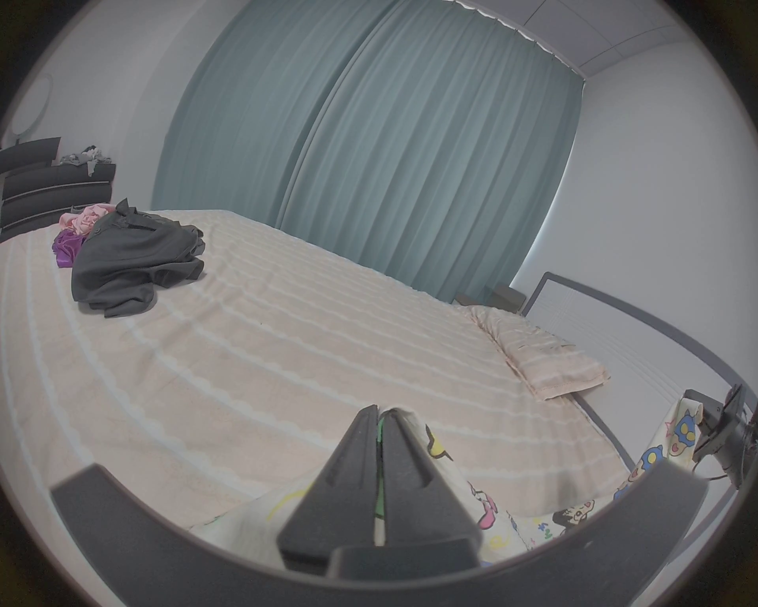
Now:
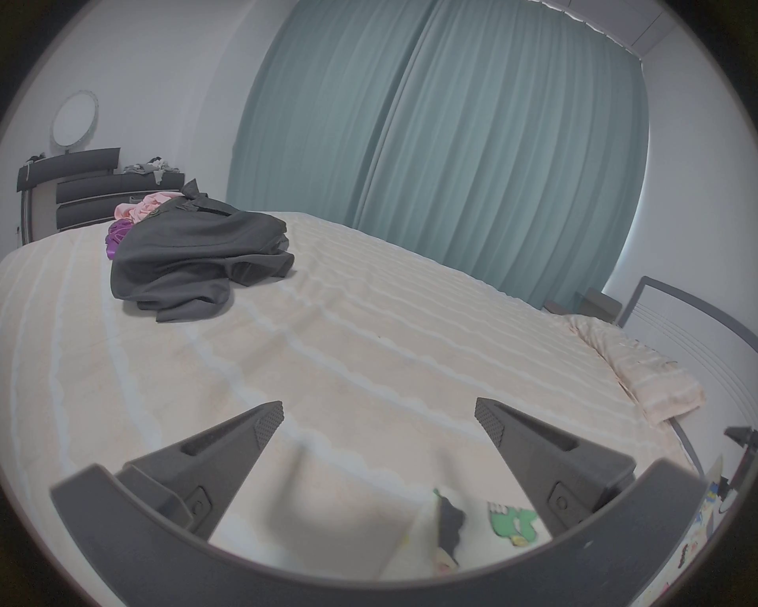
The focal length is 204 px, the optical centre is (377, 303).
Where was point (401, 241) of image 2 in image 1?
[322, 238]
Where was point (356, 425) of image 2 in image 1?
[229, 376]
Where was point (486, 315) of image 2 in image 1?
[374, 307]
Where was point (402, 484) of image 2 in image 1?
[250, 410]
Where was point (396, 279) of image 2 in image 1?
[296, 277]
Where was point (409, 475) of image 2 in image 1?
[257, 406]
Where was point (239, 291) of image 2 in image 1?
[161, 292]
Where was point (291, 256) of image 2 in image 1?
[201, 262]
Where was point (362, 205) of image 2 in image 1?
[286, 203]
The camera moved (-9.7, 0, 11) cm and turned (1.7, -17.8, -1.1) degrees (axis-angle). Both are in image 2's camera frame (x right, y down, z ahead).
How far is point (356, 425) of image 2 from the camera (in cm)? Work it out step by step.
Match in image 1: (229, 376)
Lens distortion: too large to triangulate
Depth ≈ 14.6 cm
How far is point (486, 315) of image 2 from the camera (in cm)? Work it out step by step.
Match in image 1: (374, 307)
Lens distortion: too large to triangulate
Depth ≈ 48.5 cm
